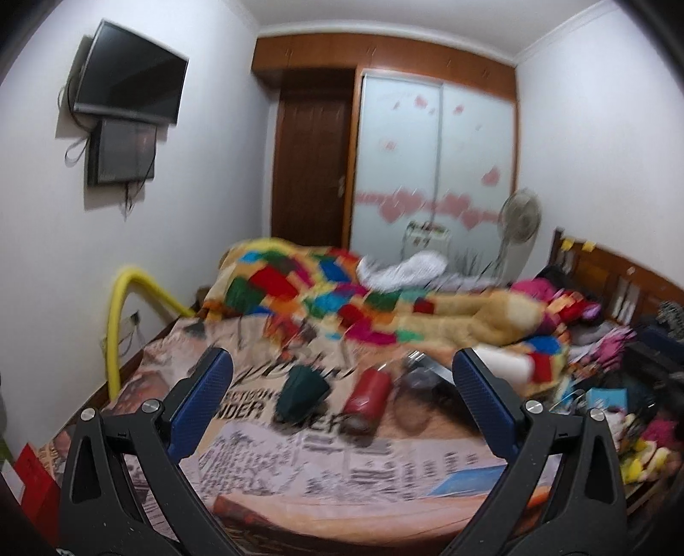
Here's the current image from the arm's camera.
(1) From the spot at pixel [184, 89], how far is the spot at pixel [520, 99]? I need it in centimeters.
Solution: approximately 290.3 centimeters
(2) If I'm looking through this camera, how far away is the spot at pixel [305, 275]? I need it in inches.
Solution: approximately 42.5 inches
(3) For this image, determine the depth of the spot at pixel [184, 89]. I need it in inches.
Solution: approximately 44.9 inches
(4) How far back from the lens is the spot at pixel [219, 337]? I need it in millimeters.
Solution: approximately 754 millimeters
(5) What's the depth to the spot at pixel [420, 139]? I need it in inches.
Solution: approximately 81.7 inches
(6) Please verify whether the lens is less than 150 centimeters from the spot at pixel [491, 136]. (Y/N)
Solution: N
